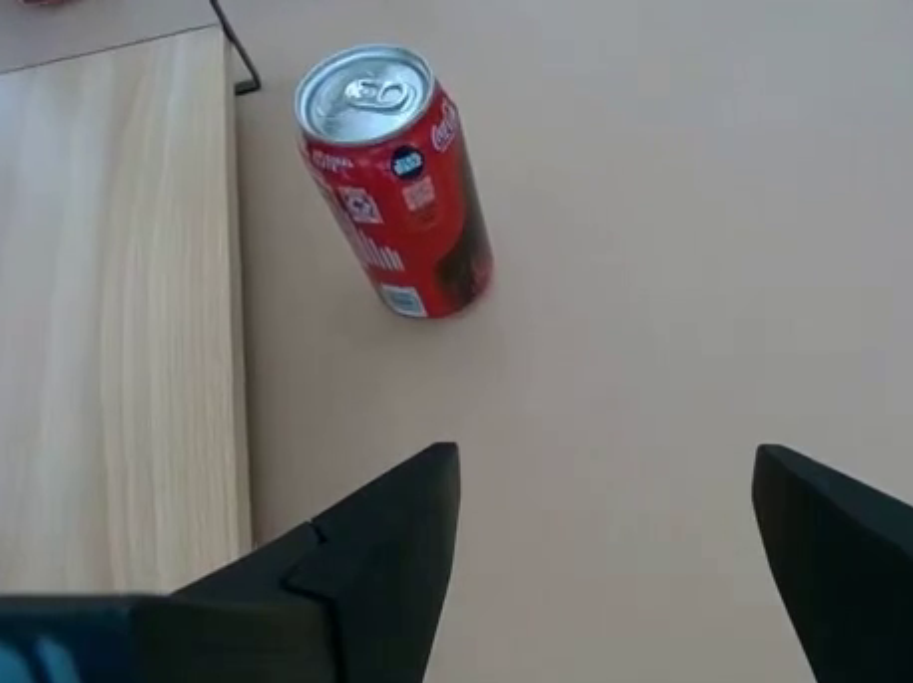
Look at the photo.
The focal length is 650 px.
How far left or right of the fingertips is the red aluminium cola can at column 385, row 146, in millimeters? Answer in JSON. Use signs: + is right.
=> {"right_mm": -69}
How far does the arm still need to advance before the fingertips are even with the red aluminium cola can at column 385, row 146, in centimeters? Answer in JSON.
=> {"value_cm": 15}
